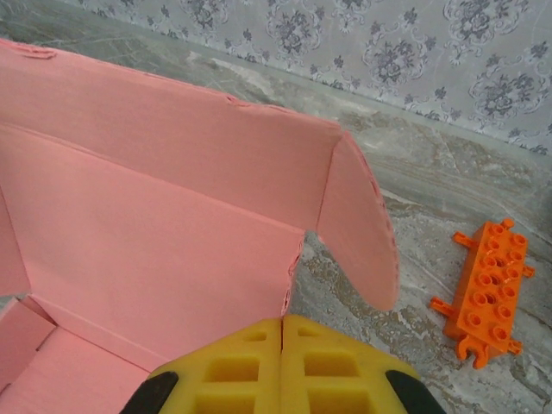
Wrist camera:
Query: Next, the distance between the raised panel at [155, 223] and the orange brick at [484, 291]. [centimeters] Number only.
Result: 21.8
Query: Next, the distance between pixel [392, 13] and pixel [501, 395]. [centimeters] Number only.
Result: 32.7
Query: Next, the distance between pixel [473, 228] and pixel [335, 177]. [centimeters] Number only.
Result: 25.1
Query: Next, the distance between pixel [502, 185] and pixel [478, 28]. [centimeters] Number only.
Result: 14.5
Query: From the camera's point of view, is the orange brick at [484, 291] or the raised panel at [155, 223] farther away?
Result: orange brick
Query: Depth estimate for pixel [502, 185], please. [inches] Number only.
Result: 12.1
